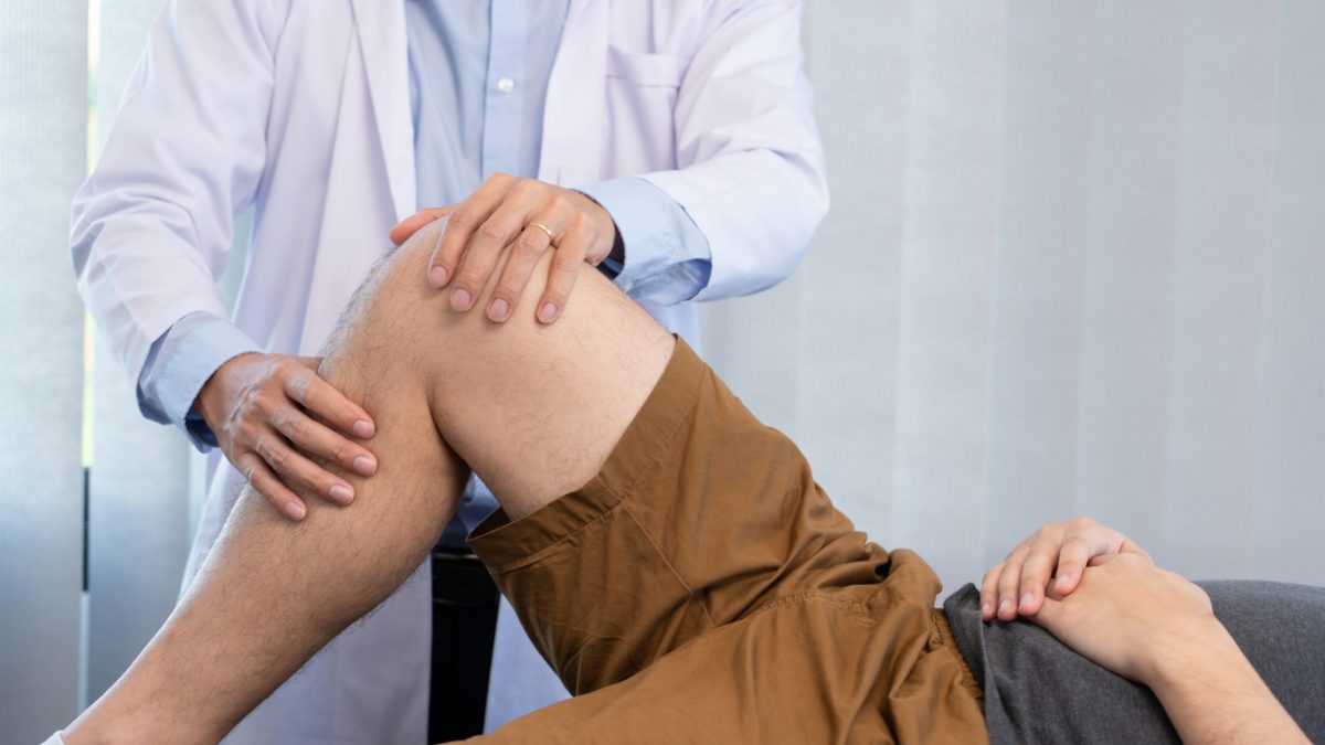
Distance, the brown shorts at (724,595) to the blue shirt sleeve at (188,371) (feet)? Digits only.
Answer: 1.6
